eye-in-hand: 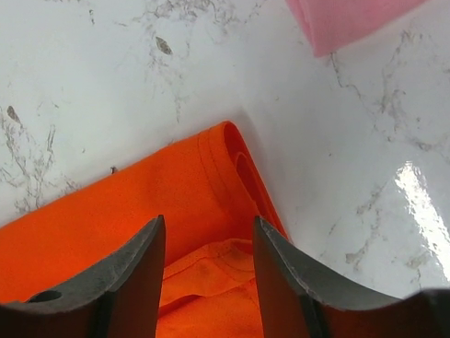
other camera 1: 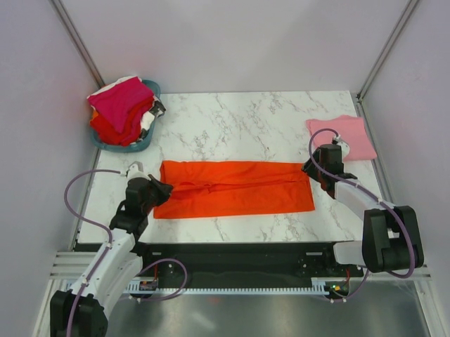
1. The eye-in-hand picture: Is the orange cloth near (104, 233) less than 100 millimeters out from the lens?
nope
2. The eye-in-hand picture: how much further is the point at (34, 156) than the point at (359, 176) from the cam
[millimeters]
The point at (34, 156) is farther by 73 millimeters.
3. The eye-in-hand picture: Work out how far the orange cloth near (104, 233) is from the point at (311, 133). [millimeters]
Looks like 127 millimeters.
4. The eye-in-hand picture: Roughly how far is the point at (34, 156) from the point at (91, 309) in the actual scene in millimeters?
About 217 millimeters apart.
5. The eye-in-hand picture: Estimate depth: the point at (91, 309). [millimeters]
60 millimeters or so.
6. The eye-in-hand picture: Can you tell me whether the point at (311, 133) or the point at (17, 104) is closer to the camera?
The point at (311, 133) sits closer.
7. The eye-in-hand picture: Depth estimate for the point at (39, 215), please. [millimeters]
227 millimeters.
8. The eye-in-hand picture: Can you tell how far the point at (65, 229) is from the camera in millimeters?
216 millimeters.
